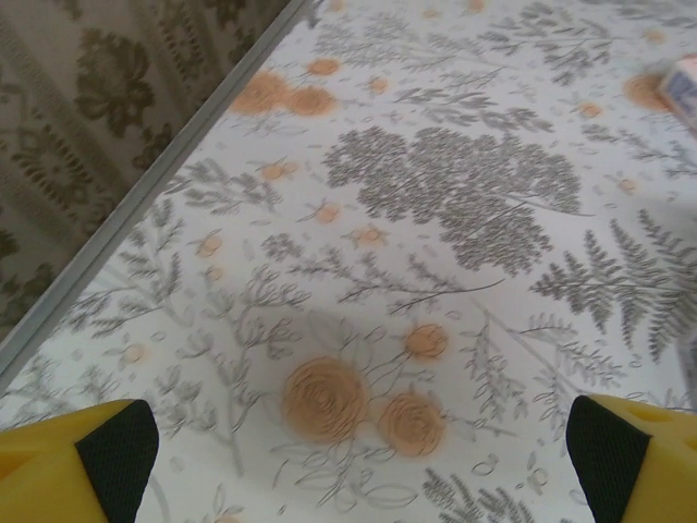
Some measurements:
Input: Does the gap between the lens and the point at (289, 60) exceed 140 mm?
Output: Yes.
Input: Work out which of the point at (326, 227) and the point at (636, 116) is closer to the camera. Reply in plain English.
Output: Between the point at (636, 116) and the point at (326, 227), the nearer to the camera turns out to be the point at (326, 227).
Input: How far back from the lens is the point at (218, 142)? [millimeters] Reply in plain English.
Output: The estimated depth of the point at (218, 142) from the camera is 280 mm.
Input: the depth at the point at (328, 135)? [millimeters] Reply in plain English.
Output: The photo places the point at (328, 135) at a depth of 281 mm.
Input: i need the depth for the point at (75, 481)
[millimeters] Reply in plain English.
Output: The point at (75, 481) is at a depth of 69 mm.
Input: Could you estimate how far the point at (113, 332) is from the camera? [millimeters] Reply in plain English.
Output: From the lens, the point at (113, 332) is about 214 mm away.
